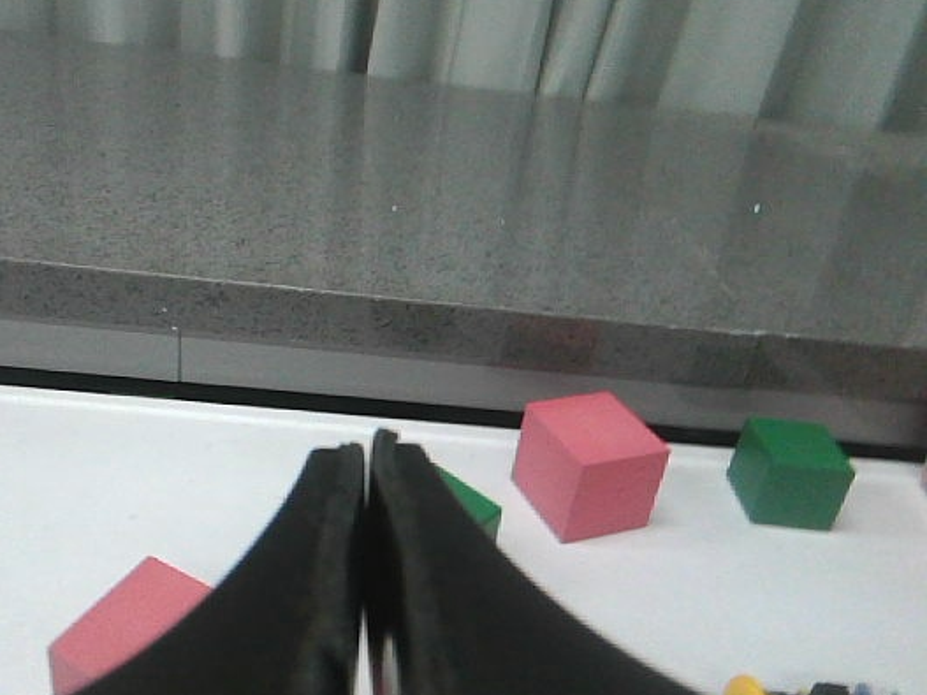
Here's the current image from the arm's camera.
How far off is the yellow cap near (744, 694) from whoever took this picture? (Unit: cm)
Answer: 39.0 centimetres
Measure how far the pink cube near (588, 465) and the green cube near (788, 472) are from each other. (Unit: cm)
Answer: 13.4 centimetres
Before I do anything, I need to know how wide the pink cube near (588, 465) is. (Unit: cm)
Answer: 9.5 centimetres
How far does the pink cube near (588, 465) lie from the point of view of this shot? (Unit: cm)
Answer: 47.7 centimetres
